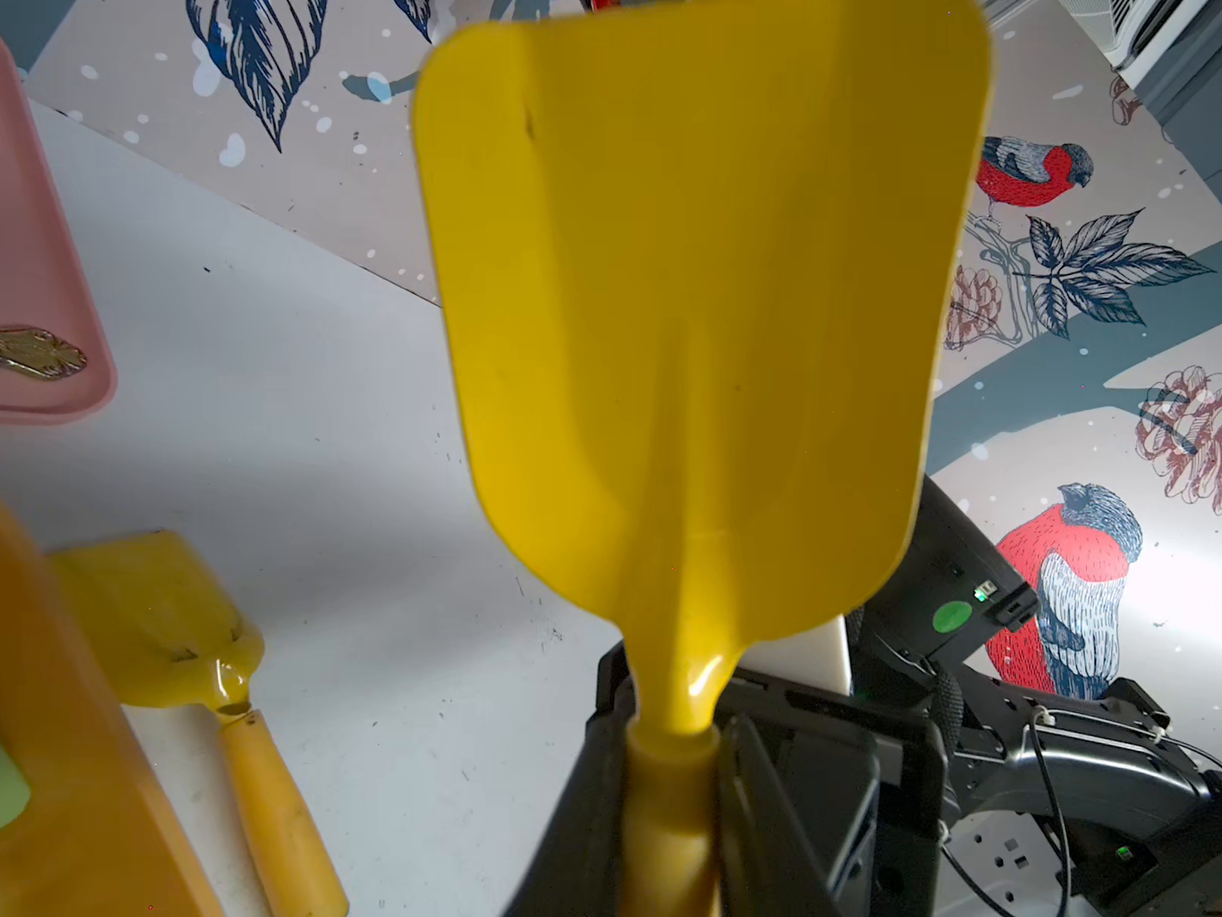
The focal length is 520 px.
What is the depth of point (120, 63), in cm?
35.5
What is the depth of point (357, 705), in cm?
31.6
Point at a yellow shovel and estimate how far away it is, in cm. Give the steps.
Position in the image: (179, 651)
Edges: (102, 543), (334, 869)
Apparent span = sqrt((334 - 102)**2 + (869 - 543)**2) = 400 px
Real span ~ 17.8 cm
Distance = focal length * real span / apparent span = 520 * 17.8 / 400 = 23.1 cm
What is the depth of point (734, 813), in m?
0.075
